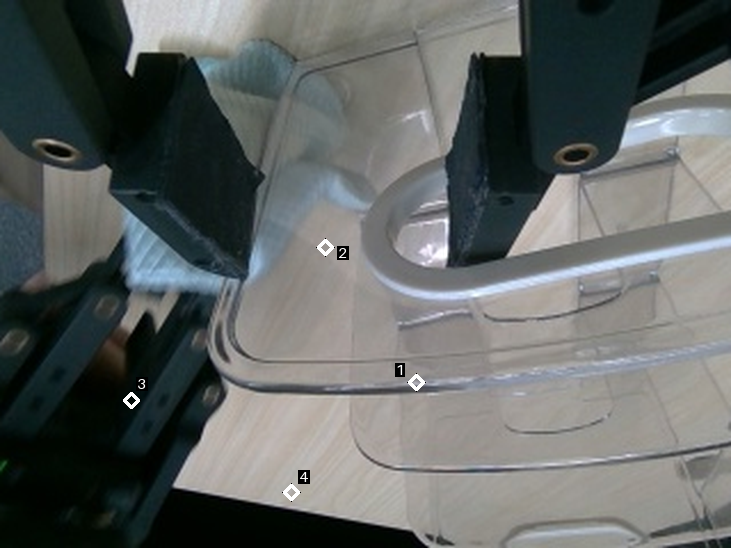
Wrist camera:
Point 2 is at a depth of 12cm.
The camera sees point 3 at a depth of 16cm.
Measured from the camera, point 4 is 47cm away.
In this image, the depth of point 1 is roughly 8cm.
